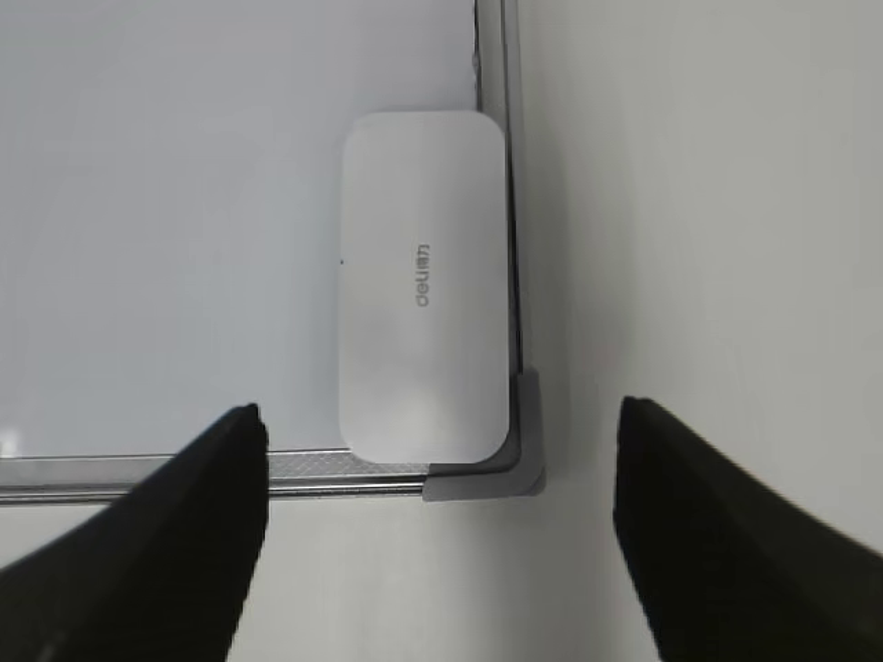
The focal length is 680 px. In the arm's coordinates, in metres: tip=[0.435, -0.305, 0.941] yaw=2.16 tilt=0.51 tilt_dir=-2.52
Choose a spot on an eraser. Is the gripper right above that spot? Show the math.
Eraser: at (421, 283)
Where the gripper would land: (437, 405)
Error right in the picture ~ -0.007 m
Error up in the picture ~ 0.044 m
Picture right, in the arm's axes = (cos(yaw), sin(yaw)) = (cos(2.16), sin(2.16)) = (-0.556, 0.831)
Picture up, in the arm's axes = (-sin(yaw), cos(yaw)) = (-0.831, -0.556)
Move = error right * picture right + error up * picture up = -0.007 * (-0.556, 0.831) + 0.044 * (-0.831, -0.556) = (-0.033, -0.030) m
Goal = tip + move = (0.435, -0.305) + (-0.033, -0.030) = (0.402, -0.335) m
Distance to move = sqrt((-0.033)**2 + (-0.030)**2) = 0.045 m
Lined up (within 0.02 m)? 0.045 >= 0.02, so no
